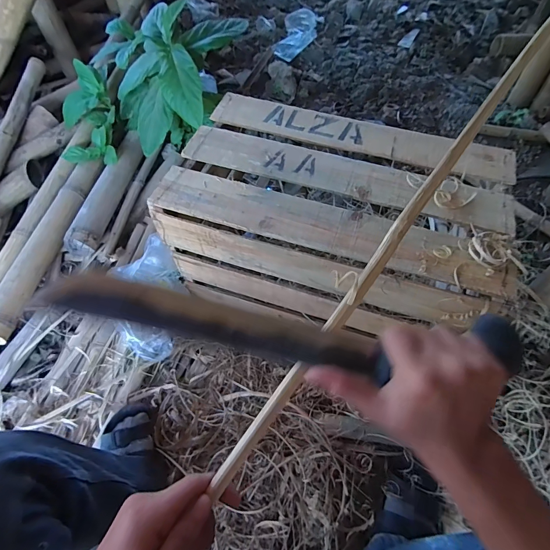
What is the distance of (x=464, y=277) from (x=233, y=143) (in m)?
0.46

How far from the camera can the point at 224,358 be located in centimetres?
78.0

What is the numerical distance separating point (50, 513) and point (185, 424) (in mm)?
396

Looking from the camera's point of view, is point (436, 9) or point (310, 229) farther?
point (436, 9)

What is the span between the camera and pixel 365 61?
1.43 metres

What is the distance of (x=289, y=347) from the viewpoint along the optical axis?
0.27 meters

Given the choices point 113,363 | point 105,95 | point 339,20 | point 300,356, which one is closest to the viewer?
point 300,356

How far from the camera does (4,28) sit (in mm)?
816

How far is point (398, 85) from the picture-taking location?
134.8 centimetres

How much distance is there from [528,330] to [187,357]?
74.3cm

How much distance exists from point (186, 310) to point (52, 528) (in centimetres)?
25.6

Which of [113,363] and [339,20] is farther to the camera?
[339,20]

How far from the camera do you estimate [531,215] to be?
0.96 meters

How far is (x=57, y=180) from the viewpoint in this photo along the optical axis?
3.116ft

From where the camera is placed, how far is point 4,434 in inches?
13.25

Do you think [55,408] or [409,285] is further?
[55,408]

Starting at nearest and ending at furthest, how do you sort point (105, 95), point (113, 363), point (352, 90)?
point (113, 363) < point (105, 95) < point (352, 90)

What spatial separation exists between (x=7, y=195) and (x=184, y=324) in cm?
99.5

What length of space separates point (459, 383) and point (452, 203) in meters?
0.41

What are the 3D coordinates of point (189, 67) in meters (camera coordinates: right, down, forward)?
(-0.224, -0.540, 0.865)

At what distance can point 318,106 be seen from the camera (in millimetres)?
1343

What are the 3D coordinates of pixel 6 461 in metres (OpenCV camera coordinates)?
(-0.240, 0.167, 0.297)

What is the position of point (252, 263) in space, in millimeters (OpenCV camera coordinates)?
(-41, -22, 602)
